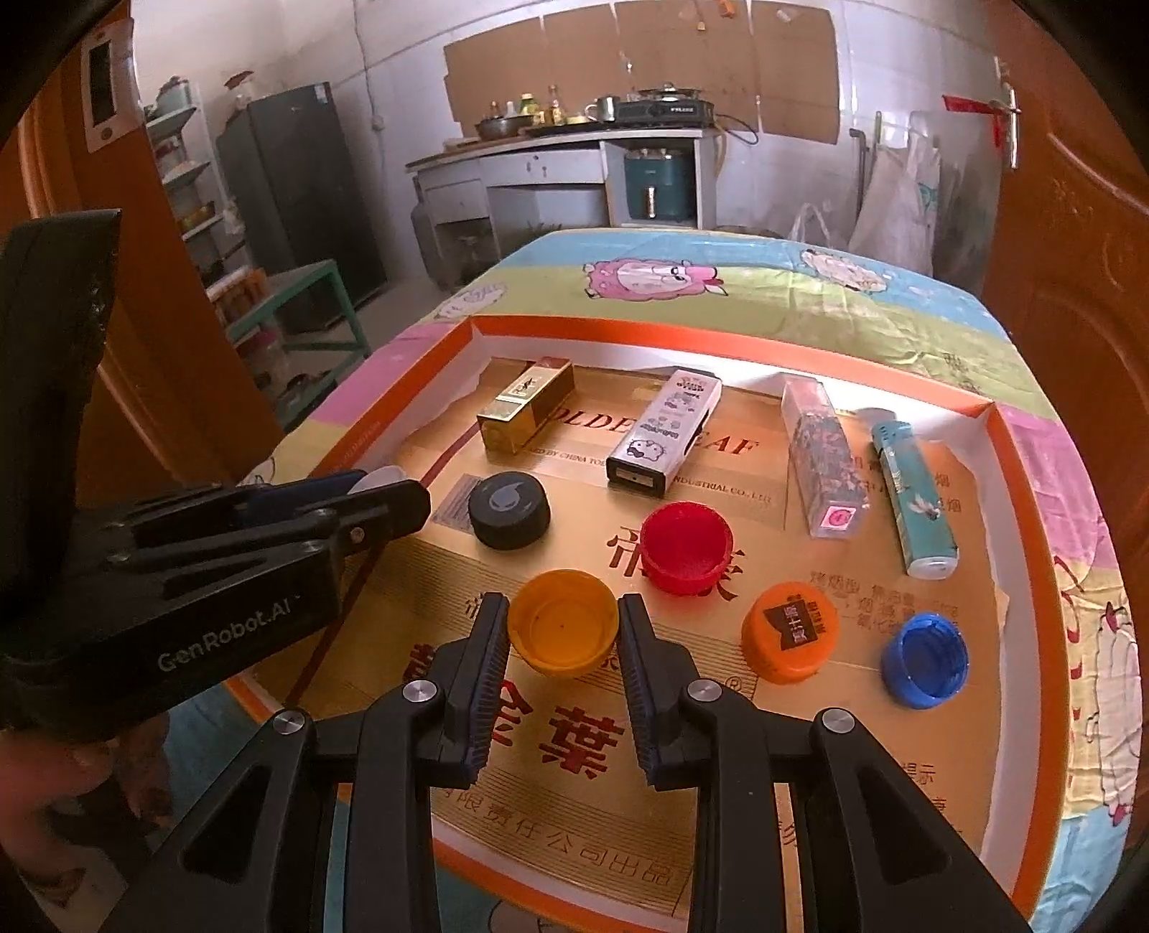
Input: To push the black cap near (508, 507) closer to the orange cap near (791, 623), which way in the camera image should the gripper shove it, right or left?
Output: right
Input: Imagine wiping the image blank with a sideways stroke beginning at the left border. Does the orange cap near (791, 623) vanish ahead of the centre point?
Output: no
